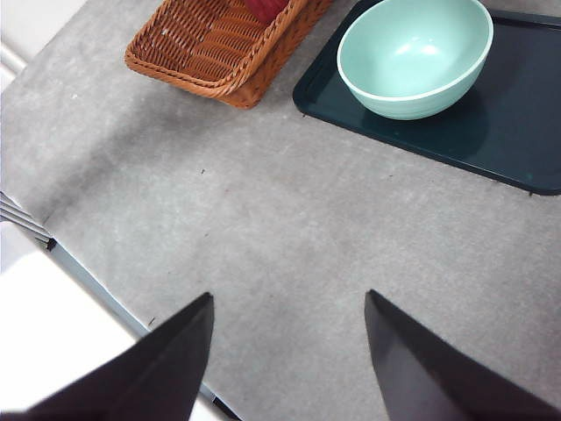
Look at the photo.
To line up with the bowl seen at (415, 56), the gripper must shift right.
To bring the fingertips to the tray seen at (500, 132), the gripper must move 17.0cm to the right, 1.5cm up and 21.4cm forward.
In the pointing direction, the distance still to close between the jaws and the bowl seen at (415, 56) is 29.3cm.
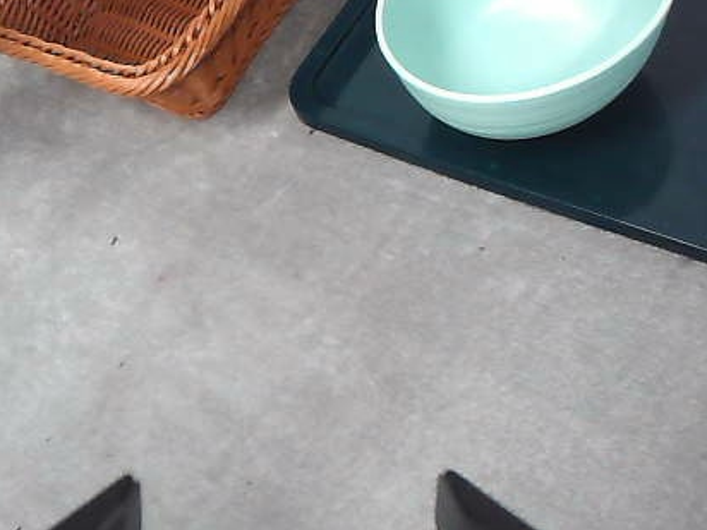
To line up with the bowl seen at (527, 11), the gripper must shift right.
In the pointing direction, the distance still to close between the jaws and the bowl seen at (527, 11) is 29.5cm.
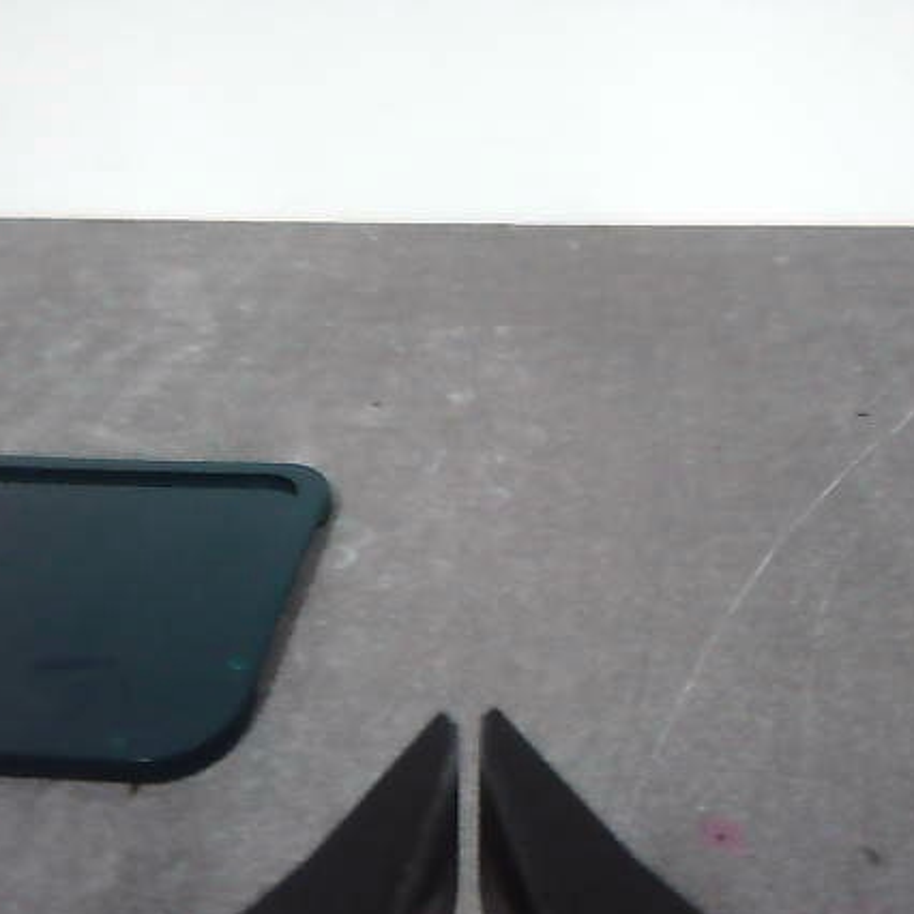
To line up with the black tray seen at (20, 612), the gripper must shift left.
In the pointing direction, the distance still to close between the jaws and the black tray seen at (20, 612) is 19.0cm.
